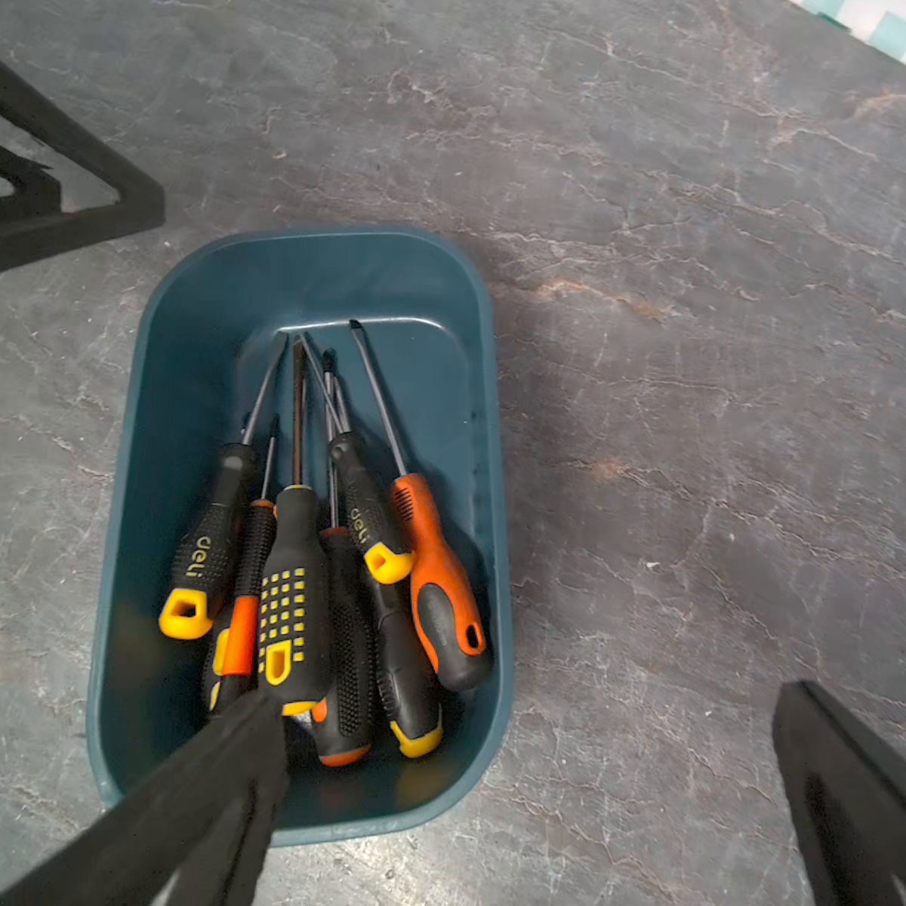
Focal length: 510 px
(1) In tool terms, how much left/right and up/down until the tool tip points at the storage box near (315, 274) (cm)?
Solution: Left 12.6cm and up 3.8cm.
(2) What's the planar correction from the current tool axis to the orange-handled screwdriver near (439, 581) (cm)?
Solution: Left 4.8cm and down 8.0cm.
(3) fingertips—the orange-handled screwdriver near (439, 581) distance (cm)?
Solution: 16.0cm.
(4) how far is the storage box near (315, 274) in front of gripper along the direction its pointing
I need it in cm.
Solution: 23.1cm.
